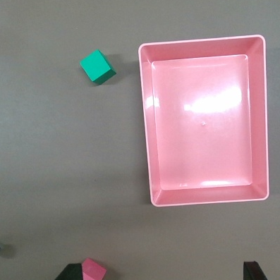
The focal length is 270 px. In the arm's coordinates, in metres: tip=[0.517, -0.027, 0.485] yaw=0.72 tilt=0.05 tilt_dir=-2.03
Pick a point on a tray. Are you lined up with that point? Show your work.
Tray: at (203, 197)
Spot straight below the gripper: (184, 164)
Offset right in the picture ≈ 0.040 m
Offset up in the picture ≈ -0.066 m
Picture right, in the arm's axes = (cos(yaw), sin(yaw)) = (cos(0.72), sin(0.72)) = (0.752, 0.659)
Picture up, in the arm's axes = (-sin(yaw), cos(yaw)) = (-0.659, 0.752)
Move = offset right · picture right + offset up · picture up = 0.040 · (0.752, 0.659) + (-0.066) · (-0.659, 0.752) = (0.074, -0.023) m
New position = tip + move = (0.517, -0.027) + (0.074, -0.023) = (0.591, -0.050) m
Length of the move = √(0.074² + (-0.023)²) = 0.077 m
Lined up (within 0.02 m)? 0.077 ≥ 0.02, so no
